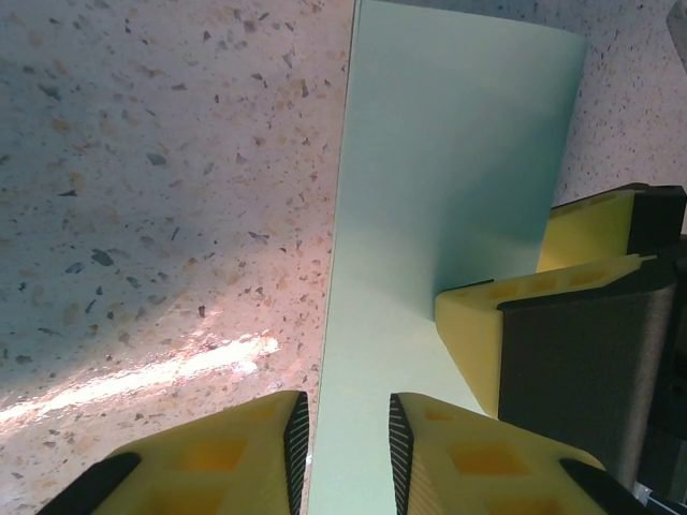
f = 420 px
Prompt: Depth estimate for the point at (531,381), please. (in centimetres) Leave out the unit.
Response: 11.2

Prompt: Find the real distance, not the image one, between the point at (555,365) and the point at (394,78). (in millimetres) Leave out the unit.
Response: 97

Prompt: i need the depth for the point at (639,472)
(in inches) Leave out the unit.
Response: 4.3

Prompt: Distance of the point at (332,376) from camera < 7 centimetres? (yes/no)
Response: No

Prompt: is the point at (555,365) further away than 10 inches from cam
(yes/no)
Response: No

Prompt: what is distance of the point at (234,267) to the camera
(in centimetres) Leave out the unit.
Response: 11.9

